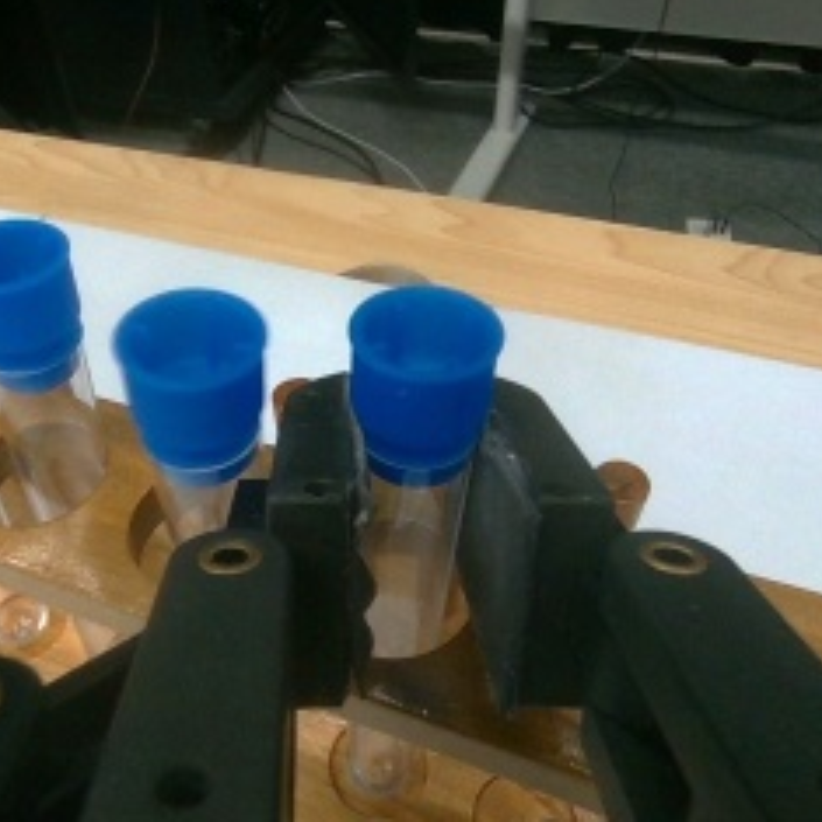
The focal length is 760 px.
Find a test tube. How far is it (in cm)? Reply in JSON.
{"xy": [5, 274], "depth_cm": 9.7}
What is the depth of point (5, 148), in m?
0.429
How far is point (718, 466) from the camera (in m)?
0.223
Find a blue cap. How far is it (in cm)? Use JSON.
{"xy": [421, 327], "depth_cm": 7.2}
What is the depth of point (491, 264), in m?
0.328
